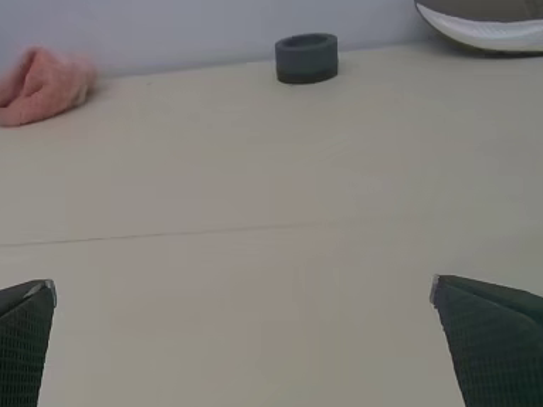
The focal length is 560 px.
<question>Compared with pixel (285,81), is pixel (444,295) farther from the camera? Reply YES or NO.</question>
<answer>NO</answer>
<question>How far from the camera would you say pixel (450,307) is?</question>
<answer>about 101 millimetres</answer>
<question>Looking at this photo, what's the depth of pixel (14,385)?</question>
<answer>about 76 millimetres</answer>
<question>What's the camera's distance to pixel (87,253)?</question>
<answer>about 340 millimetres</answer>
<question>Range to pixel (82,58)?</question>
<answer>about 643 millimetres</answer>
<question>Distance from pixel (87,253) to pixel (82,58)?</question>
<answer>about 377 millimetres</answer>
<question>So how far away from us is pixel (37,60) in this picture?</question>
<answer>about 585 millimetres</answer>
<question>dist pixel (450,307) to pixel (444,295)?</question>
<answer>about 3 millimetres</answer>
